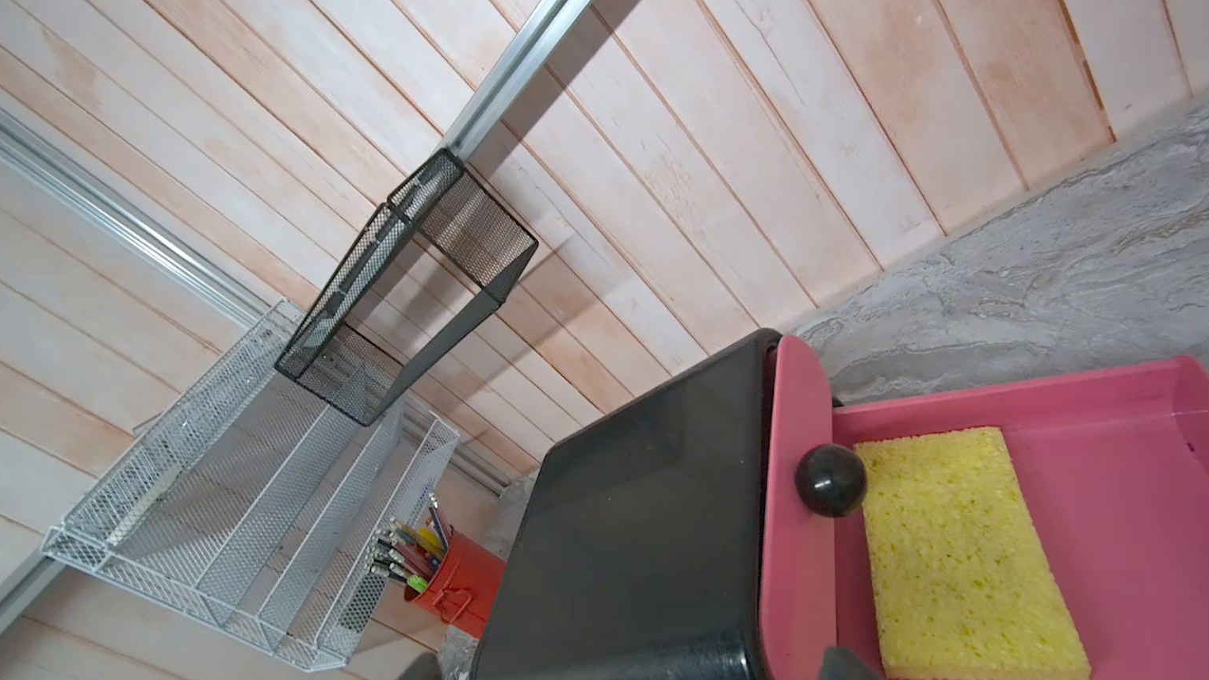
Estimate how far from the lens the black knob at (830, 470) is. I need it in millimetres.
236 mm

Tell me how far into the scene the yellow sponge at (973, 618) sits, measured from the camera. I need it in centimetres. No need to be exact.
24 cm

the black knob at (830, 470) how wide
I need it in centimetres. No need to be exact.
3 cm

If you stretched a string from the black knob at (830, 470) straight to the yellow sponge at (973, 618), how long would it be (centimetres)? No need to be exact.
9 cm

